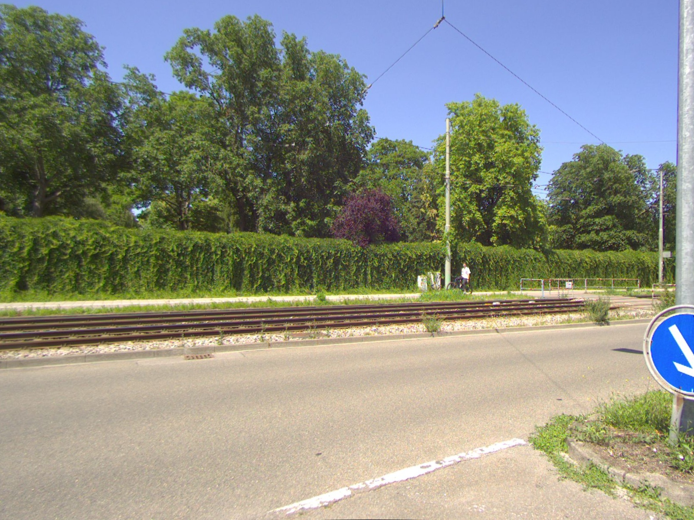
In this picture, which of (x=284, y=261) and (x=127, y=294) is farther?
(x=284, y=261)

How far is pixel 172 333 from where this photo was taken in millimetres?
9612

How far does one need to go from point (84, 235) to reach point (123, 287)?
2.49 meters

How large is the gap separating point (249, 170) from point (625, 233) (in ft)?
118

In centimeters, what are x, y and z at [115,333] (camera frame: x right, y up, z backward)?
(-539, -164, -1034)

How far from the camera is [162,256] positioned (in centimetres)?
1927

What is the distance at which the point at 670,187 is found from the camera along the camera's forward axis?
3743cm

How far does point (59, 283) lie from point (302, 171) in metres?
13.8

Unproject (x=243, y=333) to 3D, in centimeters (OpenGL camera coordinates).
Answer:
(-223, -155, -947)

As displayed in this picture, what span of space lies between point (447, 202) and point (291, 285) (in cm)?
1635

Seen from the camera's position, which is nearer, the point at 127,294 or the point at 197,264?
the point at 127,294

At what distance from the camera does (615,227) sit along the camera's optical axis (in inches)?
1601

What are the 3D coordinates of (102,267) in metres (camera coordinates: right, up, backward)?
(-9.96, -0.28, -18.20)

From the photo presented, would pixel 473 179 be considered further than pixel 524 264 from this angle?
Yes

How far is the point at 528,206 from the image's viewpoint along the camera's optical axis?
36.0 meters

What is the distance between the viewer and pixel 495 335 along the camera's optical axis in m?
9.62

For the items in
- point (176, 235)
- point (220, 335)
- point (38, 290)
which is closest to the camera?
point (220, 335)

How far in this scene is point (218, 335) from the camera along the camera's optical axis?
8726 mm

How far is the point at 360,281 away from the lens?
78.0 ft

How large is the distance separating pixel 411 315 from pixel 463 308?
2542 millimetres

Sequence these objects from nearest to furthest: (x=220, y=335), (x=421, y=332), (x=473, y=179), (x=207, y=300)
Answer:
(x=220, y=335) < (x=421, y=332) < (x=207, y=300) < (x=473, y=179)

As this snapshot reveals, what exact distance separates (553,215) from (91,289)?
48.3 meters

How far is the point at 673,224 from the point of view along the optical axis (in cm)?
4501
